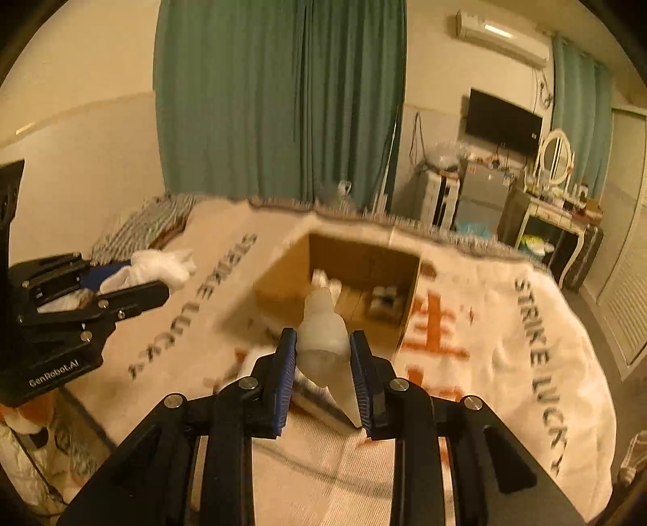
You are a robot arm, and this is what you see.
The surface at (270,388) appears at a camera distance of 77 mm.
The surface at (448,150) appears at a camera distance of 1630 mm.
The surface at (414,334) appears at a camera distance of 417 mm.
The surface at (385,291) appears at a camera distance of 451 mm.
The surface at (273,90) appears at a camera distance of 1499 mm.
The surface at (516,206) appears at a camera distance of 1583 mm.
